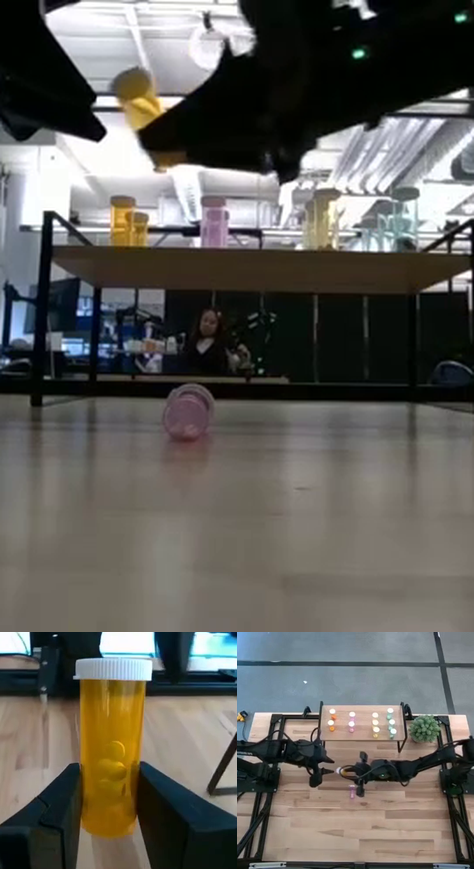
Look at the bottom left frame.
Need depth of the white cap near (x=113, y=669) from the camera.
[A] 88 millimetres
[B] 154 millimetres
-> A
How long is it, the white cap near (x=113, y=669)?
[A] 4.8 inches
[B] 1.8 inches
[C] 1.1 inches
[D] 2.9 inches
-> C
